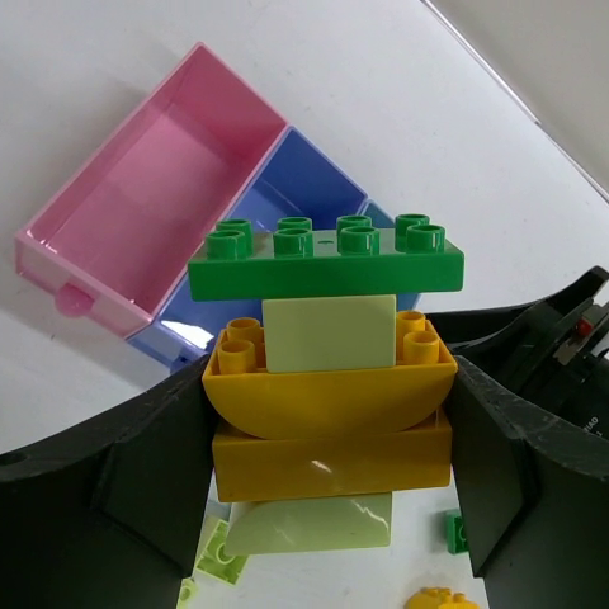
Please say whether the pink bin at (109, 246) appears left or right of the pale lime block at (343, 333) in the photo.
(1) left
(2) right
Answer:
1
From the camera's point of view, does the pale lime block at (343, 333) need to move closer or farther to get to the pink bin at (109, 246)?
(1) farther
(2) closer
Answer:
1
